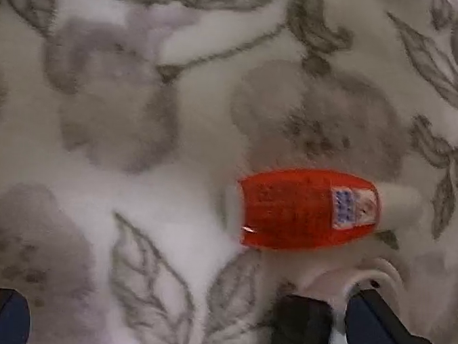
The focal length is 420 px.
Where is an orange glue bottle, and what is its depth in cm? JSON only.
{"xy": [282, 207], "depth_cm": 12.9}
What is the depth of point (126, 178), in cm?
14.5
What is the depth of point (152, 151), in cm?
14.8
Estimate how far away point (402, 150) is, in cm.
15.8
